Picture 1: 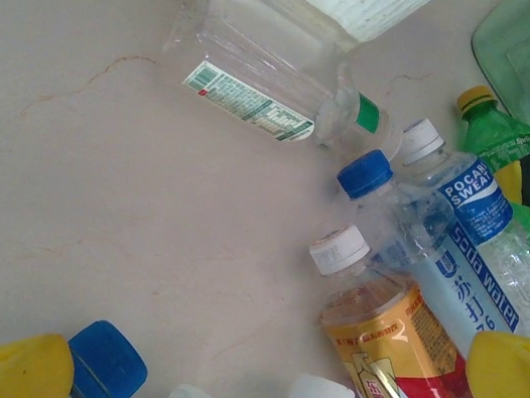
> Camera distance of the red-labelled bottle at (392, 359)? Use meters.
0.197
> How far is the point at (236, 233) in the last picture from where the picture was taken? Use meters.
0.224
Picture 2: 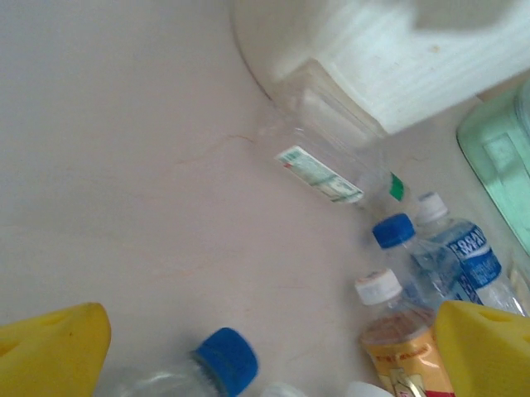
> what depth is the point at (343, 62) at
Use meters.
0.234
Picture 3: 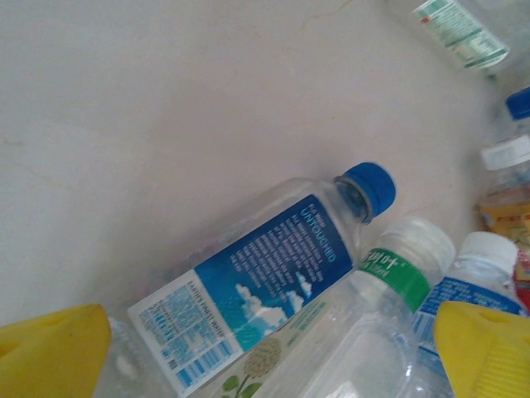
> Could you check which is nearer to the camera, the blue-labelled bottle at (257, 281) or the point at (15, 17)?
blue-labelled bottle at (257, 281)
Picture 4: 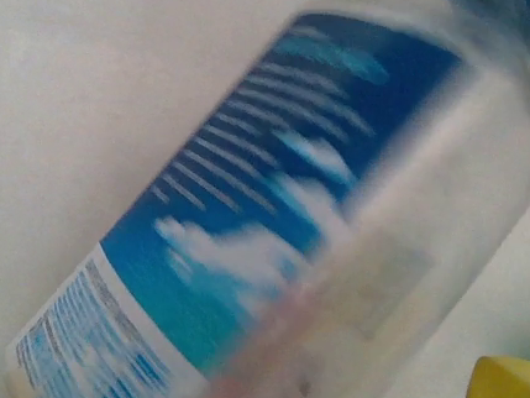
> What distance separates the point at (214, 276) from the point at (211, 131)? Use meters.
0.024
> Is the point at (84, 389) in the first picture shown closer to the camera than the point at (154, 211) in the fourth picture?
no
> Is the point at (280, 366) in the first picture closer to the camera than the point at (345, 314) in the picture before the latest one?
no
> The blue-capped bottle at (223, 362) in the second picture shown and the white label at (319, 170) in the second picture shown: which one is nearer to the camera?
blue-capped bottle
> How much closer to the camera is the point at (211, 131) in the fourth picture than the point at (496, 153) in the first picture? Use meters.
0.256
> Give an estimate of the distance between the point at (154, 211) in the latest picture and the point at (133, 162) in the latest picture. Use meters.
0.053
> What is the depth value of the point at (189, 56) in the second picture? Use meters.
0.257
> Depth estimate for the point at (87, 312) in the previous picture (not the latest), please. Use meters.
0.085
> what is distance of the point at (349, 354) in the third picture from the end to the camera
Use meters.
0.243
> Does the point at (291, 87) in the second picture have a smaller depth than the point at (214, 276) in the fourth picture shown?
no
